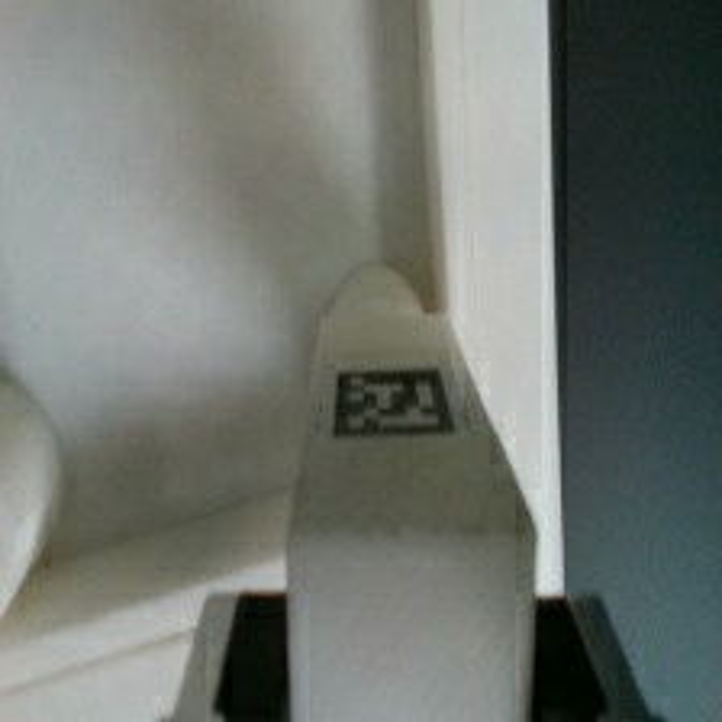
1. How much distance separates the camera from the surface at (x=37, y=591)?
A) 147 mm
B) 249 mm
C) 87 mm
A
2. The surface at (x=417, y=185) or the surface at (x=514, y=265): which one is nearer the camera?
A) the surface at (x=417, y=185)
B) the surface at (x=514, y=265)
B
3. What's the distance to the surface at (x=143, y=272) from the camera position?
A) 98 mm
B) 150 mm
B
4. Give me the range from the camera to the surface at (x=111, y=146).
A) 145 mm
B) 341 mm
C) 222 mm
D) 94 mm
A
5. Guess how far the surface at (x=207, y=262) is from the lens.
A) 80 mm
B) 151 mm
B
